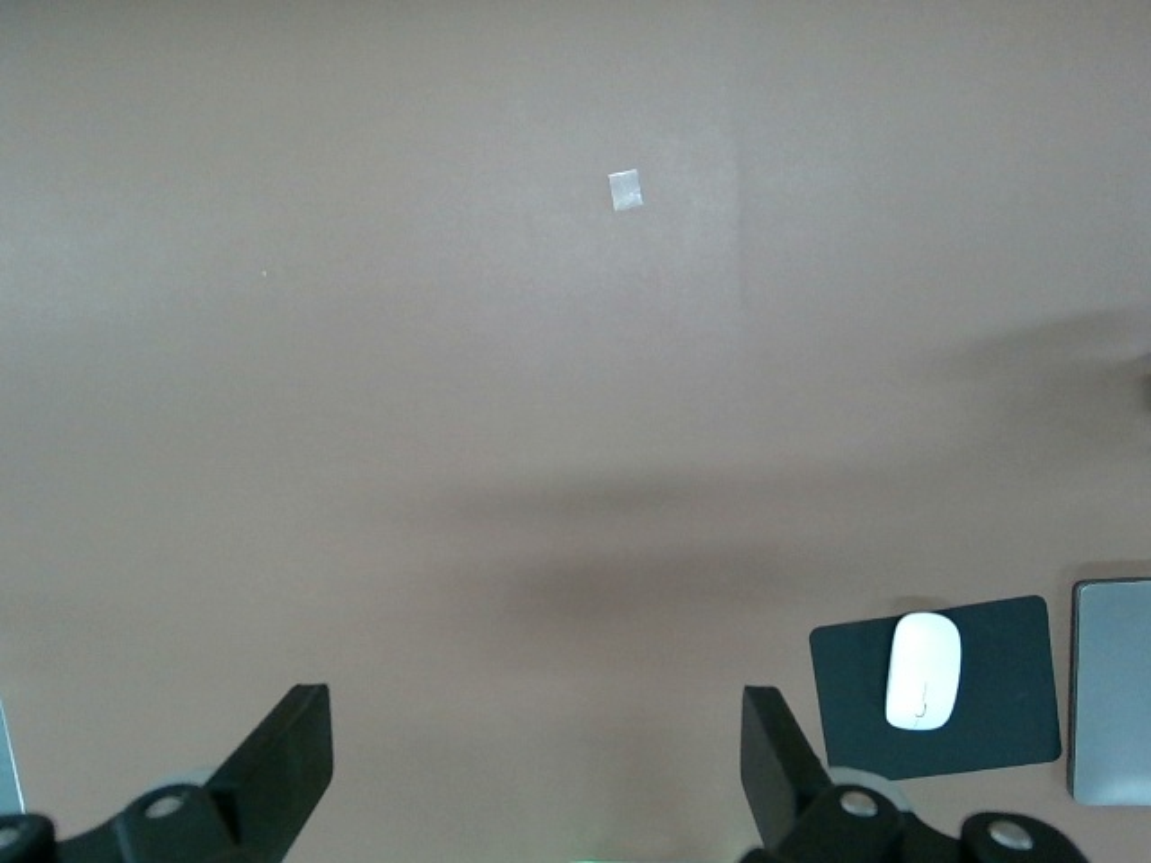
The width of the mouse is 6.1 cm.
The z-distance from the camera to the mouse is 61.3 cm.
